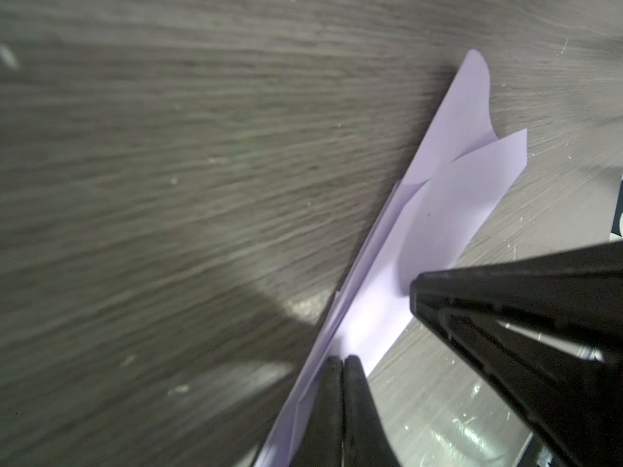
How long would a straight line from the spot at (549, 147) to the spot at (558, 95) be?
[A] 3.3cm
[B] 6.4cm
[A] 3.3cm

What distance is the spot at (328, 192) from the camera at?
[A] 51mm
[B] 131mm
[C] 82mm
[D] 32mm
[C] 82mm

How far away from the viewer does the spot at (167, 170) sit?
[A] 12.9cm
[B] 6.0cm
[B] 6.0cm

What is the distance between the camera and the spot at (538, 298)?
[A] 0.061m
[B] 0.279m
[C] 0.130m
[A] 0.061m

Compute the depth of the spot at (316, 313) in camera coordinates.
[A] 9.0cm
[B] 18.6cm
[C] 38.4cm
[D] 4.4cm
[A] 9.0cm

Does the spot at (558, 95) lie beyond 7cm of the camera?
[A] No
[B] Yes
[B] Yes

